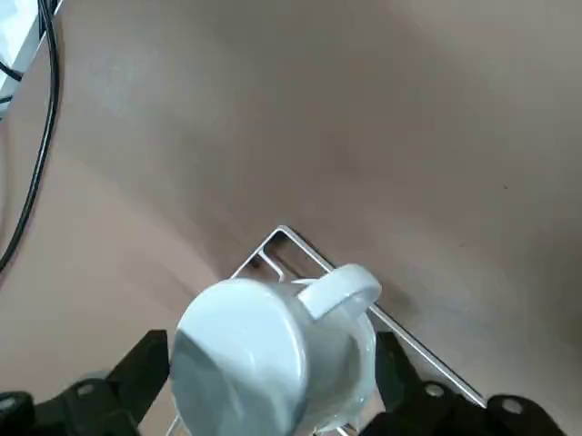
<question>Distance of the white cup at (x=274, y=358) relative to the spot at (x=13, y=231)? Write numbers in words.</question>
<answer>thirty centimetres</answer>
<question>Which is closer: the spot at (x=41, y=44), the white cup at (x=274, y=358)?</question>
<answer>the white cup at (x=274, y=358)</answer>
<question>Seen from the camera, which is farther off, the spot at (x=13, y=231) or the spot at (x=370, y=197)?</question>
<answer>the spot at (x=13, y=231)</answer>
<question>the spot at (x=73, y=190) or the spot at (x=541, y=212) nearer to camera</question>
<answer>the spot at (x=541, y=212)</answer>
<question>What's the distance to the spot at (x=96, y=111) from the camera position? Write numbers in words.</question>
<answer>twenty-eight centimetres</answer>
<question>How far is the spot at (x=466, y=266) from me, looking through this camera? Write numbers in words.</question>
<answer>twenty-seven centimetres</answer>
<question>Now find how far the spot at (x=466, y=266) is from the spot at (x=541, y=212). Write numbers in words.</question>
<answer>seven centimetres</answer>
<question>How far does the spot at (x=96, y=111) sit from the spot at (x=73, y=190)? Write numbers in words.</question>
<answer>seven centimetres</answer>
